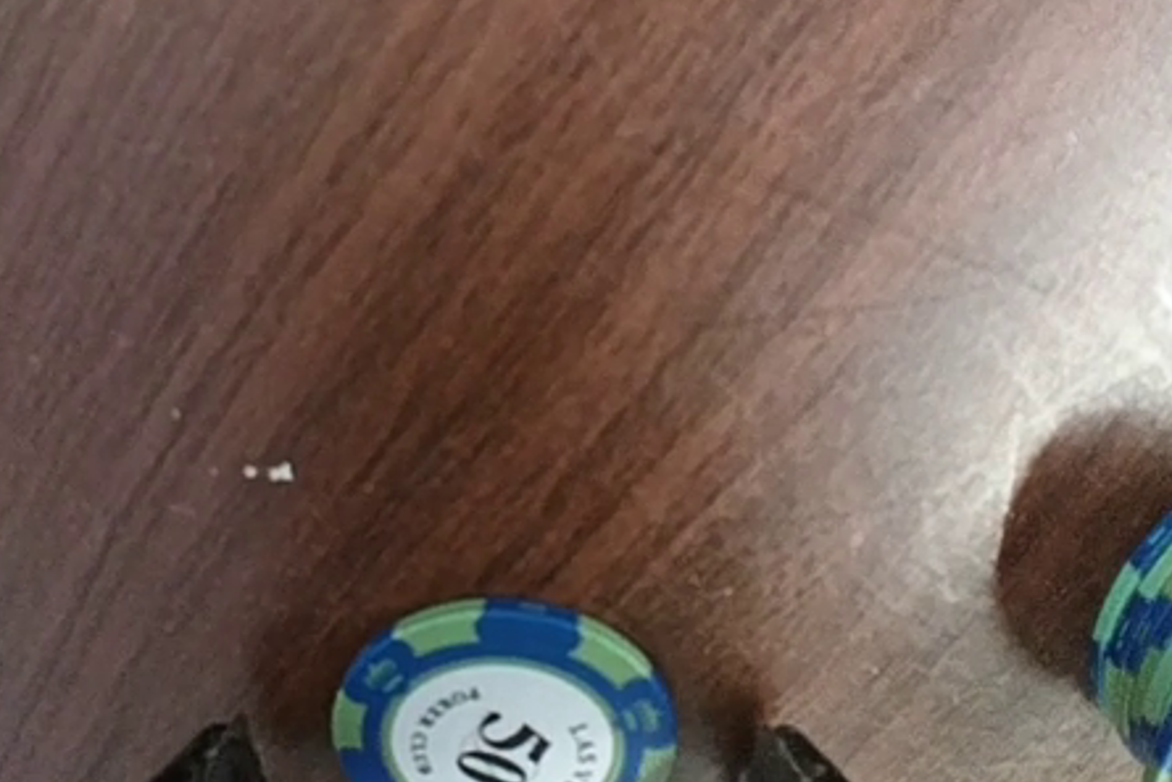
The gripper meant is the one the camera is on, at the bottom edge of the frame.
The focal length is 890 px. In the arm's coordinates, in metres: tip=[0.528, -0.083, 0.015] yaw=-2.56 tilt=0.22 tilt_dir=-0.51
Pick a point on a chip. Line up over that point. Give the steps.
Chip: at (504, 728)
Going straight down, the gripper lands at: (499, 775)
Offset right in the image ≈ 0.000 m
Offset up in the image ≈ 0.007 m
Image right, in the arm's axes = (cos(yaw), sin(yaw)) = (cos(-2.56), sin(-2.56)) = (-0.836, -0.549)
Image up, in the arm's axes = (-sin(yaw), cos(yaw)) = (0.549, -0.836)
Move = offset right × image right + offset up × image up = 0.000 × (-0.836, -0.549) + 0.007 × (0.549, -0.836) = (0.004, -0.006) m
Goal = tip + move = (0.528, -0.083) + (0.004, -0.006) = (0.532, -0.089) m
Length of the move = √(0.004² + (-0.006)²) = 0.007 m
Already lined up (within 0.02 m)? 0.007 < 0.02, so yes
